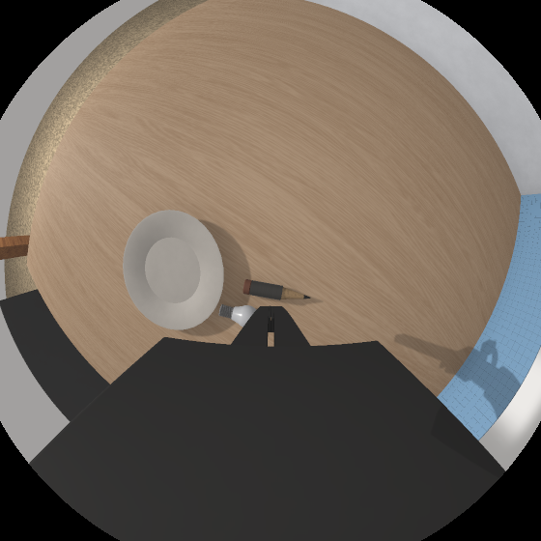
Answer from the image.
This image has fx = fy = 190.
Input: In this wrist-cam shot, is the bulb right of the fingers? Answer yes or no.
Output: no
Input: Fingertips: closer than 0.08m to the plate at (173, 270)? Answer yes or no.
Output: no
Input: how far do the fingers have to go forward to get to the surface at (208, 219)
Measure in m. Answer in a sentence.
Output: The forward offset of the surface at (208, 219) from the gripper's fingertips along the approach axis is 0.100m.
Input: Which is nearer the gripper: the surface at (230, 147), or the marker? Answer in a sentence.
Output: Comparing the surface at (230, 147) with the marker, the fingertips are nearer to the marker.
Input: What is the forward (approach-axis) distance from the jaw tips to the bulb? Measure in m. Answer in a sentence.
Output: The approach-axis offset between the TCP and the bulb is 0.079m.
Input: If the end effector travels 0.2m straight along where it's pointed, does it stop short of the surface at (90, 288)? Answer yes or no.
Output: no
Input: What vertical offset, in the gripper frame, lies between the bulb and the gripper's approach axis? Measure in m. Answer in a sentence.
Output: The vertical component of the bulb's offset from the gripper axis, in the wrist image, is 0.030m down.
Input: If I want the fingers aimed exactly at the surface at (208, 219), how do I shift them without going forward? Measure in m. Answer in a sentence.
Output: To point right at the surface at (208, 219), I need to shift 0.084m to the left and 0.089m up.
